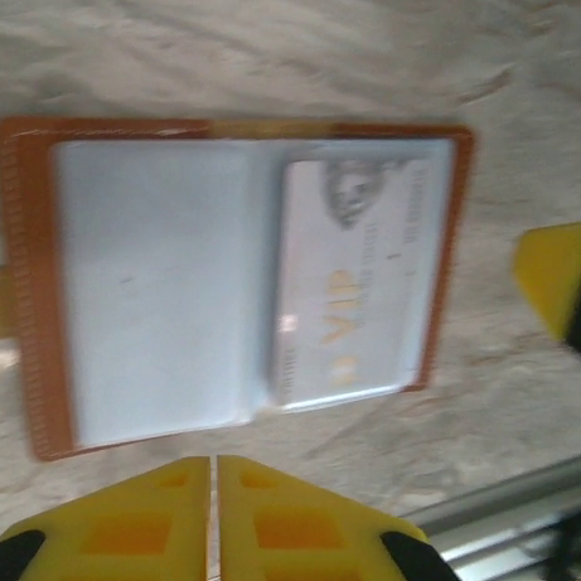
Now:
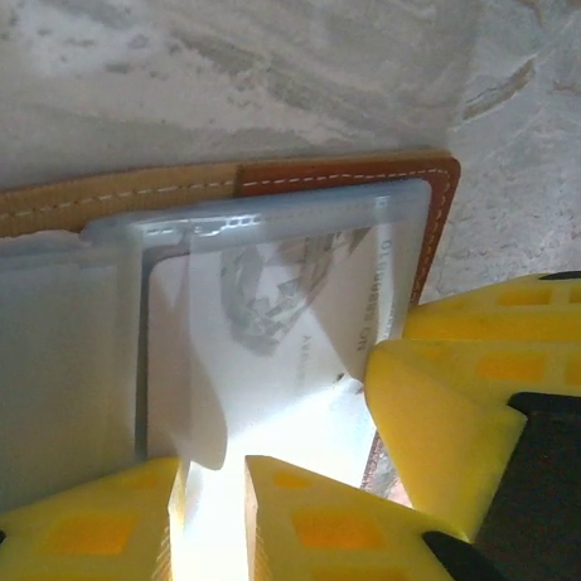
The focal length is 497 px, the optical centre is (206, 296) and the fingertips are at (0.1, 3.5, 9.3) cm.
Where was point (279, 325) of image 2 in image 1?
[354, 212]
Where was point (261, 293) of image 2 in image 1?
[342, 189]
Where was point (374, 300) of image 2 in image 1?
[416, 209]
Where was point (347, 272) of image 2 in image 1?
[395, 187]
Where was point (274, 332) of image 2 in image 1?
[350, 215]
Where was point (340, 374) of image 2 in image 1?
[394, 255]
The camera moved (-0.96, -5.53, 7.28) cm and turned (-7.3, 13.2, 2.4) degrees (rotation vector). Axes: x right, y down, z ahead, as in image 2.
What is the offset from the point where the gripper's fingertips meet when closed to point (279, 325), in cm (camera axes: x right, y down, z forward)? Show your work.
Match in image 1: (354, 212)
Lens distortion: small
Corrected for the turn = (354, 212) rotated by (7.3, -13.2, -2.4) degrees = (233, 146)
Parallax in y = 146 - 325 = -179 px
Pixels from centre = 146 - 296 = -150 px
Depth = (focal length × move down - pixels from centre × move ahead) / parallax = (497 × (-5.53) - (-150) × 7.28) / (-179) = (-2748.41 - (-1092)) / (-179) = -1656.41 / (-179) = 9.3 cm
Right of the camera = (x - centre x) × depth / focal length = (279 - 206) × 9.3 / 497 = 1.4 cm
Down from the camera = (y - centre y) × depth / focal length = (325 - 296) × 9.3 / 497 = 0.5 cm
Offset = (right, down, depth) - fingertips = (1.4, 0.5, 9.3) - (0.1, 3.5, 9.3) = (1.3, -3.0, 0.0) cm
If I closed now, would that point be between the fingertips? no
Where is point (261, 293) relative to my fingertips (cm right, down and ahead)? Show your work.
Match in image 1: (342, 189)
Lens distortion: small
Corrected for the turn = (342, 189) rotated by (7.3, -13.2, -2.4) degrees = (221, 122)
Parallax in y = 122 - 293 = -171 px
Pixels from centre = 122 - 296 = -174 px
Depth = (focal length × move down - pixels from centre × move ahead) / parallax = (497 × (-5.53) - (-174) × 7.28) / (-171) = (-2748.41 - (-1266.72)) / (-171) = -1481.69 / (-171) = 8.7 cm
Right of the camera = (x - centre x) × depth / focal length = (261 - 206) × 8.7 / 497 = 1.0 cm
Down from the camera = (y - centre y) × depth / focal length = (293 - 296) × 8.7 / 497 = -0.1 cm
Offset = (right, down, depth) - fingertips = (1.0, -0.1, 8.7) - (0.1, 3.5, 9.3) = (0.9, -3.6, -0.6) cm
If I closed now, would that point be between the fingertips? no
